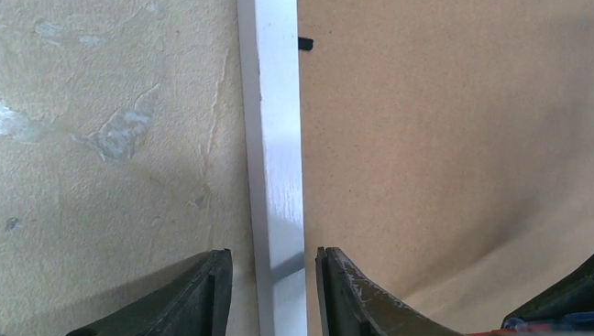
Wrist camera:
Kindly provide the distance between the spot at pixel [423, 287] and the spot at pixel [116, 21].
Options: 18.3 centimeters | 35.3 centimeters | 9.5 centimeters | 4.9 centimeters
18.3 centimeters
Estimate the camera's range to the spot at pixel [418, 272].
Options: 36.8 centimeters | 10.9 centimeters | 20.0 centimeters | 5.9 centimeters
20.0 centimeters
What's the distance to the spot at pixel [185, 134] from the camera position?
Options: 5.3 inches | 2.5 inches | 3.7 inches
5.3 inches
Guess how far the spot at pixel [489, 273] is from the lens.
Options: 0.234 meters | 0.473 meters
0.234 meters
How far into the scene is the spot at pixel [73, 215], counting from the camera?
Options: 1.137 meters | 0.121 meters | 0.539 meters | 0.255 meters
0.121 meters
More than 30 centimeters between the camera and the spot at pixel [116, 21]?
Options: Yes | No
No
